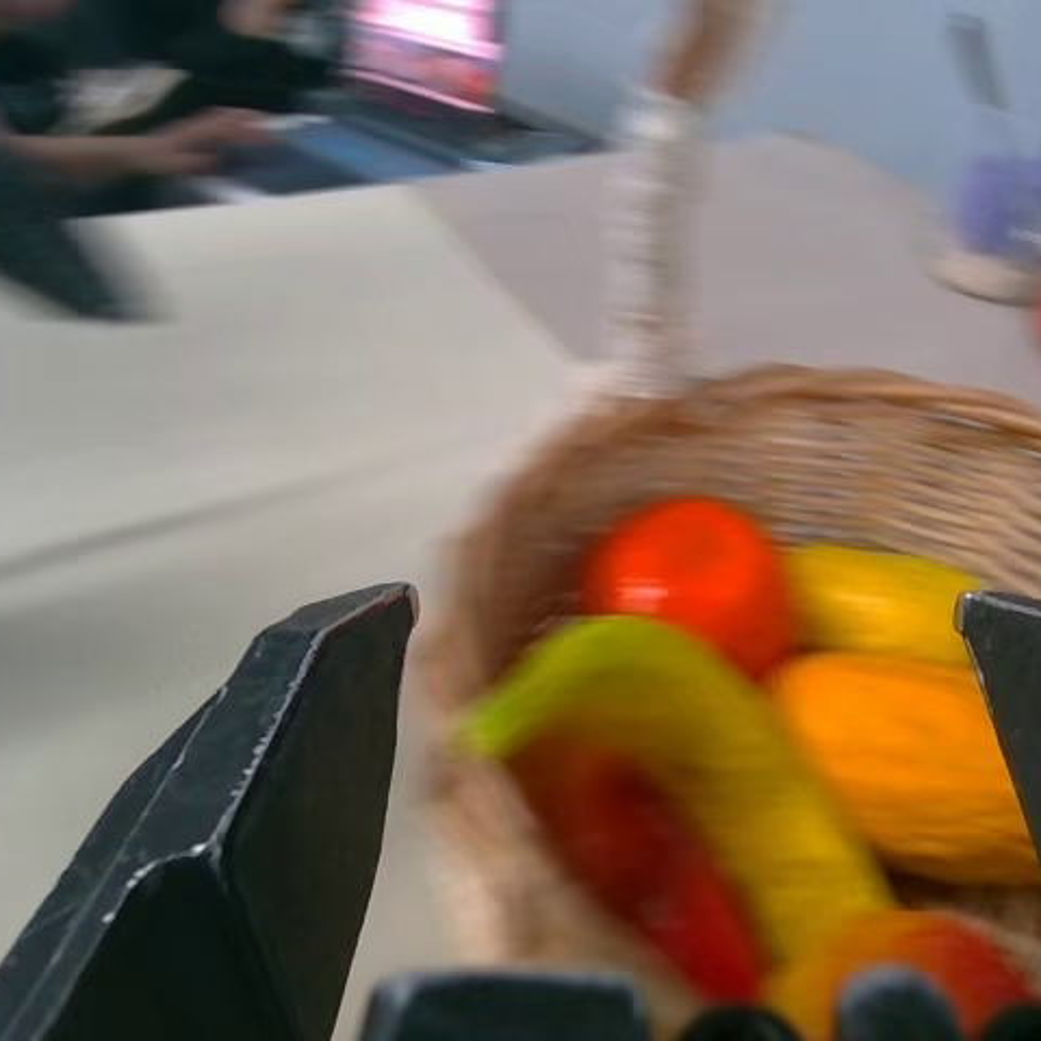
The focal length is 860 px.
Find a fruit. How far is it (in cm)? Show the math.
Pixel: (692, 564)
Edges: (603, 538), (787, 608)
Apparent span = √((787 − 603)² + (608 − 538)²) = 197 px
Real span ≈ 5.7 cm
Distance from the camera = focal length × real span / apparent span = 860 × 5.7 / 197 = 24.9 cm
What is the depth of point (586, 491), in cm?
24.2
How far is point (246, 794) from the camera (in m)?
0.060
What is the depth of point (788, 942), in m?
0.182
